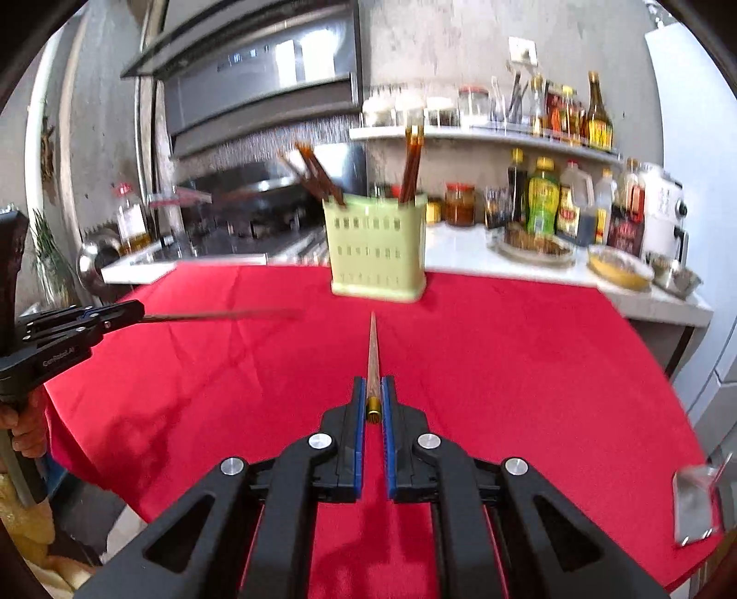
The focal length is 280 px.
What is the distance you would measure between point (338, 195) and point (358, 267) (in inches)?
4.30

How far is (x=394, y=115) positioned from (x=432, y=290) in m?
0.578

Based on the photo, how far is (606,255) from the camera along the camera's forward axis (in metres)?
0.463

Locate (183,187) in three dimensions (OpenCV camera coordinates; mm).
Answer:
(-883, -598, 1015)

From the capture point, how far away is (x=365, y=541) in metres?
0.136

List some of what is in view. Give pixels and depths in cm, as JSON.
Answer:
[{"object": "white counter", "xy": [461, 251], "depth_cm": 59.9}, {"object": "holder", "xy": [376, 247], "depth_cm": 38.0}]

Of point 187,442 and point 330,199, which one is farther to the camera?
point 330,199

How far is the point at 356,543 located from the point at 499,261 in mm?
544

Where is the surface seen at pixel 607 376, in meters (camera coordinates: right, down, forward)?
(0.262, 0.068, 0.229)

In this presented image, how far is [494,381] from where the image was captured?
0.251 m

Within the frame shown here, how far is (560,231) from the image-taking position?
69.5 centimetres

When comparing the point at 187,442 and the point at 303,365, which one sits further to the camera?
the point at 303,365

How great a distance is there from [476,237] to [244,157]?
887mm

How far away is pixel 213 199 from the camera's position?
61.0 centimetres

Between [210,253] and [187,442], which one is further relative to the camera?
[210,253]

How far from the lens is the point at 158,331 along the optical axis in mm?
358

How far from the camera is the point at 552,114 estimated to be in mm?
529

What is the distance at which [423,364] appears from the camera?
0.283 meters
